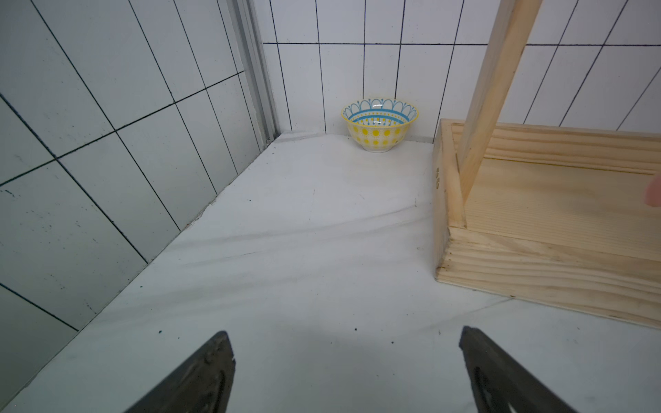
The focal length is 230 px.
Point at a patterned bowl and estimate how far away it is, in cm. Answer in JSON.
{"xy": [379, 119], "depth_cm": 39.2}
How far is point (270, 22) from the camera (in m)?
0.353
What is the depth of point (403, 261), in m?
0.218
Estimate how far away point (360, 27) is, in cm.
32.8
